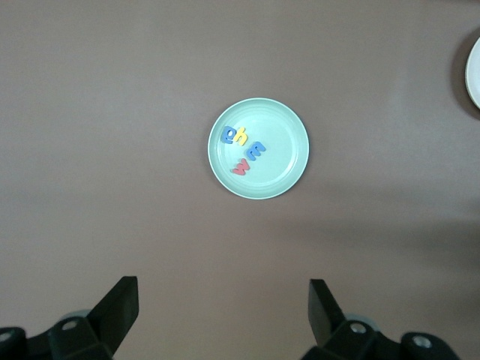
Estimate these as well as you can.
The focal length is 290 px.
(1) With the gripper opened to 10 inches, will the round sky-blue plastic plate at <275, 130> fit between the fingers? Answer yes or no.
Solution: yes
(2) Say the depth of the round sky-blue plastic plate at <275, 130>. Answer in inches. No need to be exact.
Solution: Roughly 23 inches.
